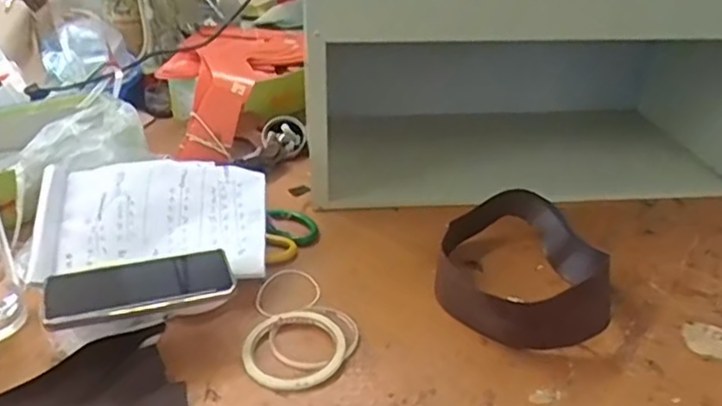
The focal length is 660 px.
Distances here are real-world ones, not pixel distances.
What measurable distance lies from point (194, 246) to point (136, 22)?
26.43 inches

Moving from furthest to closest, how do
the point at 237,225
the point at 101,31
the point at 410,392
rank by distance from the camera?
the point at 101,31 > the point at 237,225 > the point at 410,392

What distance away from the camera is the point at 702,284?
70.6 cm

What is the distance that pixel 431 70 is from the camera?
3.204ft

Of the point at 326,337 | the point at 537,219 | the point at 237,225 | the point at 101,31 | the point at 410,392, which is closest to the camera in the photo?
the point at 410,392

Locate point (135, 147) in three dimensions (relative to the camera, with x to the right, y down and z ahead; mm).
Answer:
(-279, -69, 812)

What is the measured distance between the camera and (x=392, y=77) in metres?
1.042

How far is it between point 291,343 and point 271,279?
12.1cm

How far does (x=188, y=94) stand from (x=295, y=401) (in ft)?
2.165

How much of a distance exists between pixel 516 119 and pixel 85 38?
0.752 meters

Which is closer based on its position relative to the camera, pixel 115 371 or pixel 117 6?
pixel 115 371

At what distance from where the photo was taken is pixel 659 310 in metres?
0.671

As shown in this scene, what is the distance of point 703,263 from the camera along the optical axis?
2.430 feet

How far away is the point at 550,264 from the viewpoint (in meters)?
0.739

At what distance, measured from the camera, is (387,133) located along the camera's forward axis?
124.9 centimetres

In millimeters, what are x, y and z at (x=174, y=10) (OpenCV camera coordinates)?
(-385, -398, 1363)

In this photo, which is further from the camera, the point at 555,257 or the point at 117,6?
the point at 117,6

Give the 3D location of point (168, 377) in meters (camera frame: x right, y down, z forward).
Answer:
(-0.169, 0.154, 0.579)

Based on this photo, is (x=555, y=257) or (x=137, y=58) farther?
(x=137, y=58)

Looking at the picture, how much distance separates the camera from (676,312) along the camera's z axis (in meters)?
0.668

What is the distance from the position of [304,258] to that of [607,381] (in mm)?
336

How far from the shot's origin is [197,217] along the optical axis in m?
0.701

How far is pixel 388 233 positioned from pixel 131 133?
341mm
